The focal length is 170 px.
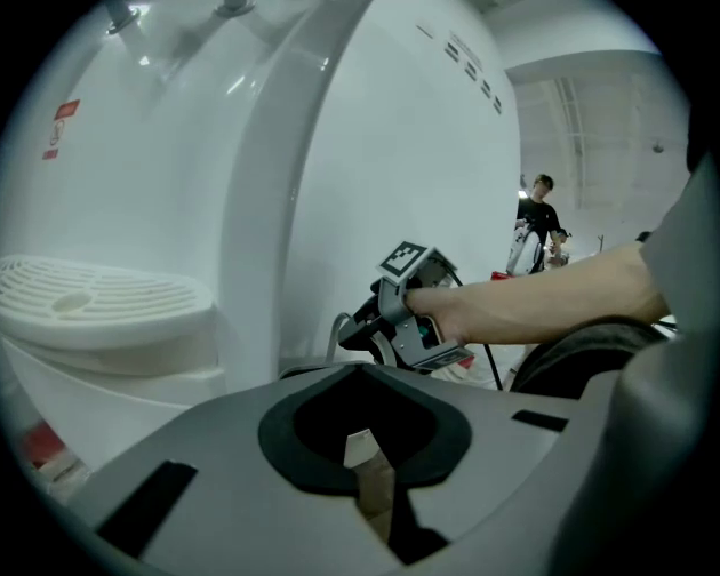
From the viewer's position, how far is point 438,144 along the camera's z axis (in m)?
0.387

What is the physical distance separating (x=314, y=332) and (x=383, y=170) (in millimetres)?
406

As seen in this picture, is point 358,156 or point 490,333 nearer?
point 490,333

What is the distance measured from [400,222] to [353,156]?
0.619 ft

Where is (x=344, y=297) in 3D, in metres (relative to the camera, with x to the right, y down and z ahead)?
(-0.036, 0.023, 0.401)

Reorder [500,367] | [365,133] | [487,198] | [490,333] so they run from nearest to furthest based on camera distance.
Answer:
[490,333] < [365,133] < [500,367] < [487,198]

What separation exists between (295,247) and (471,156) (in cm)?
66.9

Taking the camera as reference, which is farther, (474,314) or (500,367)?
(500,367)

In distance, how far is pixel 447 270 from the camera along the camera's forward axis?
22.1cm

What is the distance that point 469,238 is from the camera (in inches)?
22.23

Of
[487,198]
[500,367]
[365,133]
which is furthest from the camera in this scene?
[487,198]

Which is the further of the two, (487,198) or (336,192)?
(487,198)

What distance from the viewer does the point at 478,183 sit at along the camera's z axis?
51.3cm

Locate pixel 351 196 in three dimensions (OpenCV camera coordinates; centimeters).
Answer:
(-1.8, -19.2, 33.4)

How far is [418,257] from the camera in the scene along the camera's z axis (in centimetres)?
20.0

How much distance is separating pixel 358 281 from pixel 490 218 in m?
0.672

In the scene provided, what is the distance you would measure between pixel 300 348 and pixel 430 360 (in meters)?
0.324

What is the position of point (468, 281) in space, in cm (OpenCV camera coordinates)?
(43.8, -2.5, 63.4)

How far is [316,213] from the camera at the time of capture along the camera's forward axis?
1.030 feet

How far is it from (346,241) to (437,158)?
14.59 inches

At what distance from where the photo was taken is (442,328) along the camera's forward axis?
174mm

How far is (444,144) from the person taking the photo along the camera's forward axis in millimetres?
396

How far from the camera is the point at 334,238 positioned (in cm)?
34.7
